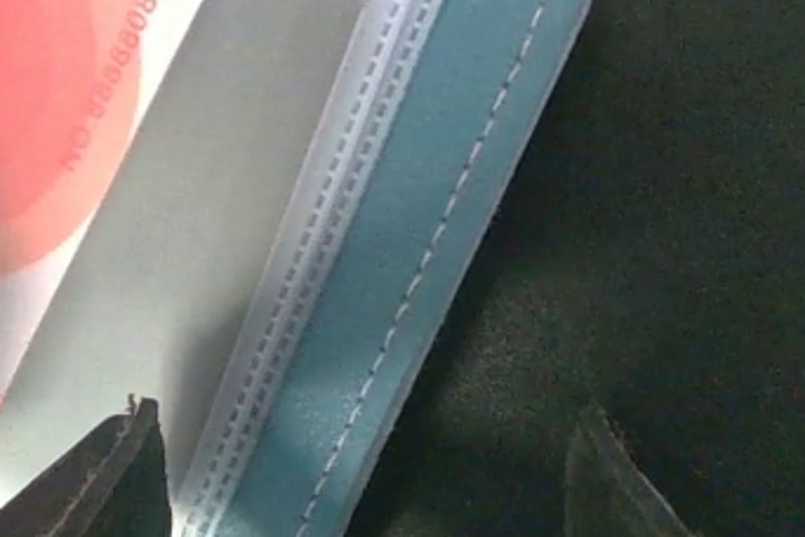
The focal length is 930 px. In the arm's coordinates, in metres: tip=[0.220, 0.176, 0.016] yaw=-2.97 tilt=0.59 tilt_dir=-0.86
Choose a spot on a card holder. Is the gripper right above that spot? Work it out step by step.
Card holder: at (281, 243)
Spot straight below the gripper: (369, 461)
Error right in the picture ≈ -0.009 m
Error up in the picture ≈ 0.023 m
Picture right, in the arm's axes = (cos(yaw), sin(yaw)) = (cos(-2.97), sin(-2.97)) = (-0.985, -0.171)
Picture up, in the arm's axes = (-sin(yaw), cos(yaw)) = (0.171, -0.985)
Move = error right × picture right + error up × picture up = -0.009 × (-0.985, -0.171) + 0.023 × (0.171, -0.985) = (0.013, -0.021) m
New position = tip + move = (0.220, 0.176) + (0.013, -0.021) = (0.233, 0.155) m
Length of the move = √(0.013² + (-0.021)²) = 0.025 m
Lined up (within 0.02 m)? 0.025 ≥ 0.02, so no
